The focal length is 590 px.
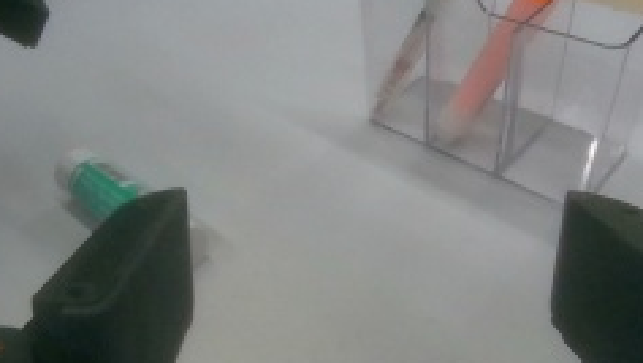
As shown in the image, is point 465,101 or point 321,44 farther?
point 321,44

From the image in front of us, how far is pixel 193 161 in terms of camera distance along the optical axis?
0.327m

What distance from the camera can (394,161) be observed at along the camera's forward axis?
310 mm

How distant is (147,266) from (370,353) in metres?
0.166

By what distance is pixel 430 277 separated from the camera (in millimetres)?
252

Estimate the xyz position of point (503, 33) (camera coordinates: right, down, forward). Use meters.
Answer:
(0.074, -0.060, 0.240)

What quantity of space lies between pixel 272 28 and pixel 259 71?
5.7 cm

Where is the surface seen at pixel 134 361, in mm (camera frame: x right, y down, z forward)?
(-23, 22, 73)

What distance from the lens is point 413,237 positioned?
0.270 metres

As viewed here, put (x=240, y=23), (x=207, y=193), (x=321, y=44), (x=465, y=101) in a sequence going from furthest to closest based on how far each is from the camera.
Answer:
(x=240, y=23), (x=321, y=44), (x=207, y=193), (x=465, y=101)

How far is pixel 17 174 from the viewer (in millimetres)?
333

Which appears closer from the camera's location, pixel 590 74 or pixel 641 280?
pixel 641 280

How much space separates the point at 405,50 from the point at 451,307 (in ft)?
0.406

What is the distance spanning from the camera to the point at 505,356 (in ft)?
0.727

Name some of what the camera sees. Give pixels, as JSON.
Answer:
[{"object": "clear divided holder", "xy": [524, 52]}, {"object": "orange marker", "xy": [522, 9]}]

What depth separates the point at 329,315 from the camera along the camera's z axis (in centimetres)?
24.3

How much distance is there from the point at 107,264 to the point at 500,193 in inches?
9.42

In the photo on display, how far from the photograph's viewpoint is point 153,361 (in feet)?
0.262
